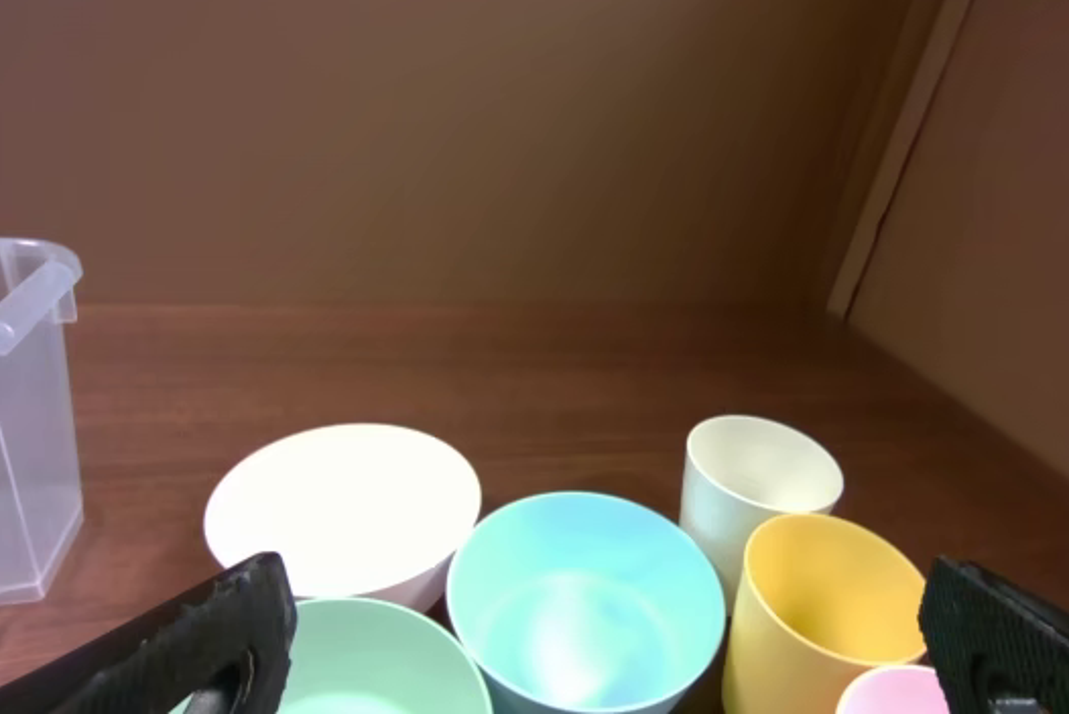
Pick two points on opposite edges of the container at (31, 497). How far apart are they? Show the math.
Actual size ≈ 15.7 cm
Edge pixels: (31, 241), (31, 599)
Size in pixels = 599 - 241 = 358 px
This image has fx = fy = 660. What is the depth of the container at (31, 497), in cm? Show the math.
Depth = focal length · actual size / size in pixels = 660 · 15.7 / 358 = 28.9 cm
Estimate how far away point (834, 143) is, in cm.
70.0
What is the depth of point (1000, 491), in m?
0.493
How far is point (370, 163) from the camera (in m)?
0.551
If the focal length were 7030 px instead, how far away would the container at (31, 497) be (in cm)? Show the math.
Depth = focal length · actual size / size in pixels = 7030 · 15.7 / 358 = 308.3 cm
